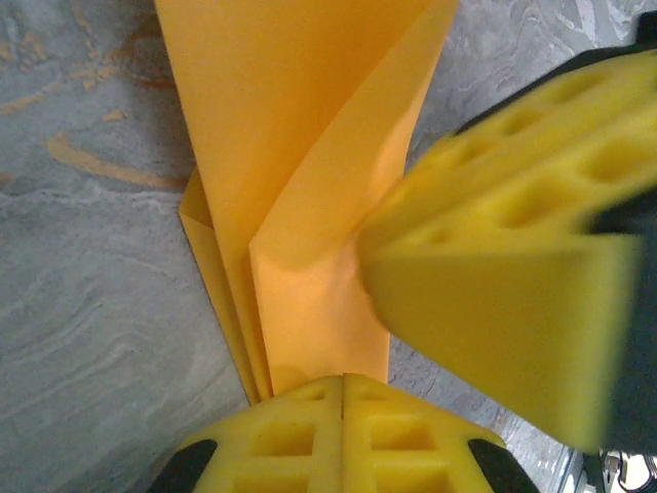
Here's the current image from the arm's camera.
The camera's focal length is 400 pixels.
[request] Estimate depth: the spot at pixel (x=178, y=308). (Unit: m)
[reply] 0.070 metres
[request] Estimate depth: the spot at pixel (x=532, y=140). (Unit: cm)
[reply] 7.0 centimetres
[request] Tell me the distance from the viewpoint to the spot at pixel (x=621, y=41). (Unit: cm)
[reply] 26.6 centimetres
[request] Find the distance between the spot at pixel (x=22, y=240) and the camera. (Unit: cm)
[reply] 5.5 centimetres
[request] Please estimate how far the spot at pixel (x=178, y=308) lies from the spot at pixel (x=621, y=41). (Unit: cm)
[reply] 32.9 centimetres
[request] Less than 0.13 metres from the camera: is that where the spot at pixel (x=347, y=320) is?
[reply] yep
